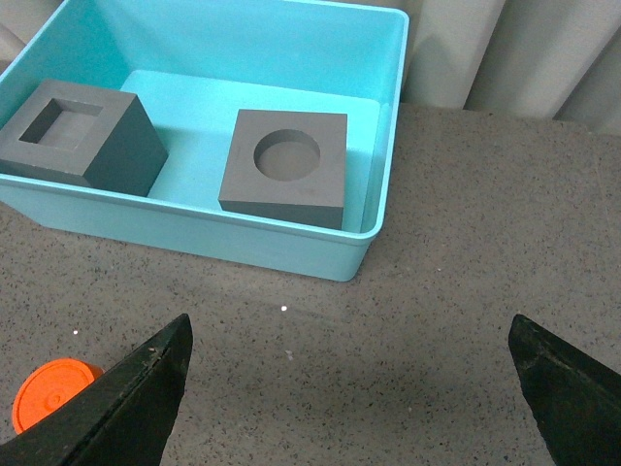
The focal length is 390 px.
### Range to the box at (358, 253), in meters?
0.266 m

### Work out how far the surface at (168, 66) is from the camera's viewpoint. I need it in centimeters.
44.3 cm

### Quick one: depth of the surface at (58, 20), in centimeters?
35.1 cm

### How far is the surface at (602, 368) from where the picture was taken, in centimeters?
7.8 cm

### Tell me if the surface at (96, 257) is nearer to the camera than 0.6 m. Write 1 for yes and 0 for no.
1

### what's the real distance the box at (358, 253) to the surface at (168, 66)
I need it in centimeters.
33.8 cm

